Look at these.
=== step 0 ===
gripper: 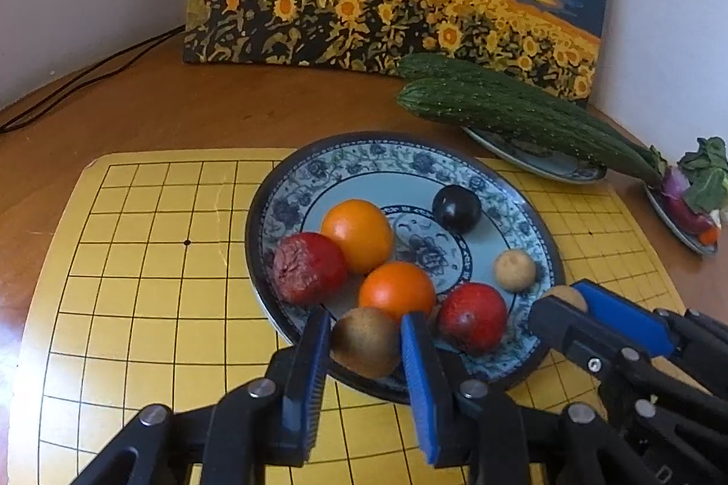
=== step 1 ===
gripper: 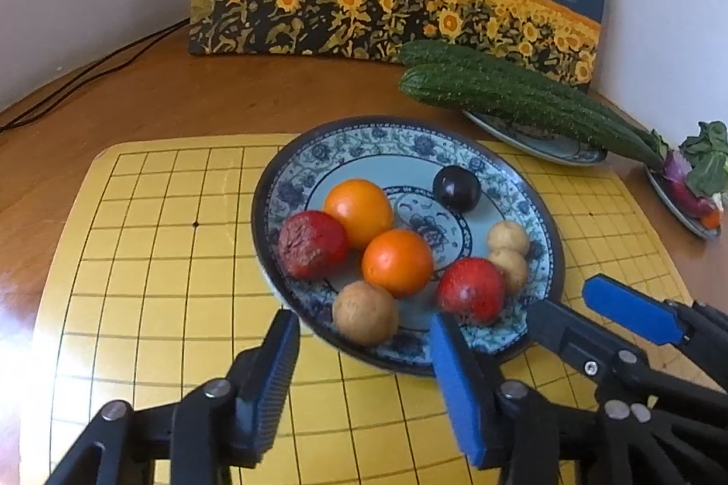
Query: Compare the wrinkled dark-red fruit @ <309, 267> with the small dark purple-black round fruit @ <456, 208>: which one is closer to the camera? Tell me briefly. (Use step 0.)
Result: The wrinkled dark-red fruit sits closer.
